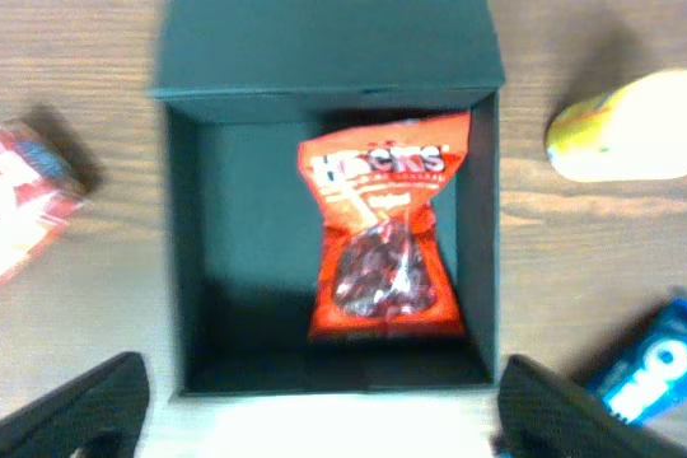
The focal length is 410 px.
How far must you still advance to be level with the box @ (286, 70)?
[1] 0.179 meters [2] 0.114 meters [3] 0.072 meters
[1] 0.179 meters
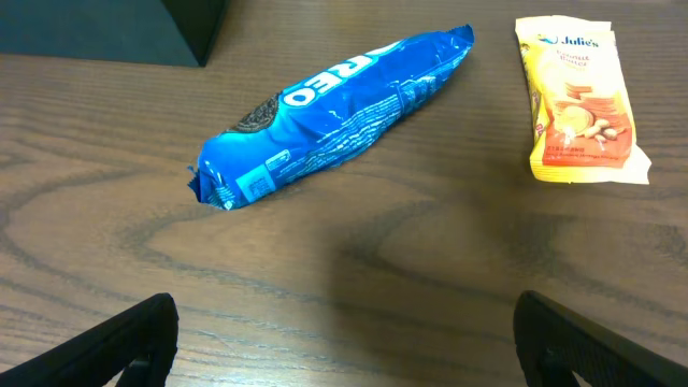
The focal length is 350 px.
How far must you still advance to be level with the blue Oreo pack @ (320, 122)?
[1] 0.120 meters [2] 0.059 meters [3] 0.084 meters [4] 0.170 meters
[1] 0.120 meters
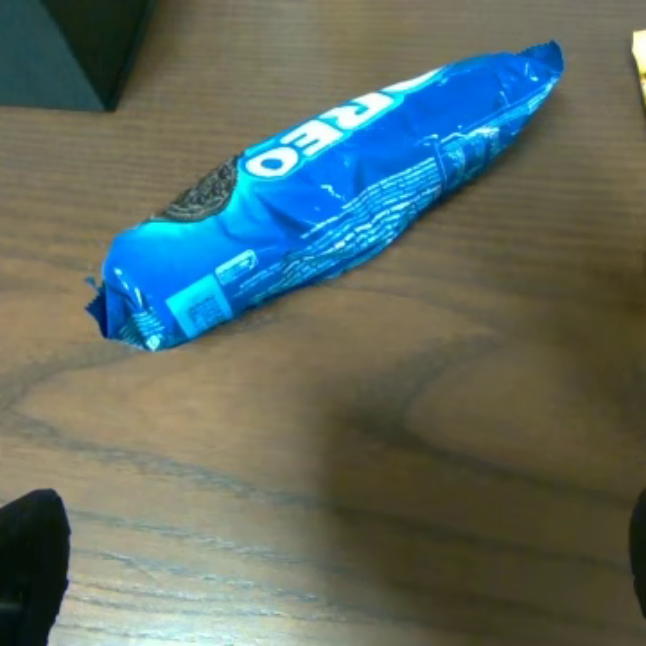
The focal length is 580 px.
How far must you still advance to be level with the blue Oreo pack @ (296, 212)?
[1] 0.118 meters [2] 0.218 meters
[1] 0.118 meters
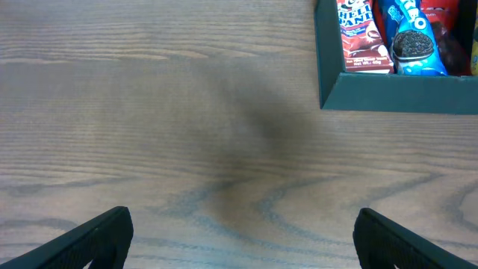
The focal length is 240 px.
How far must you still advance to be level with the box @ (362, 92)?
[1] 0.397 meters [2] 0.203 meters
[2] 0.203 meters
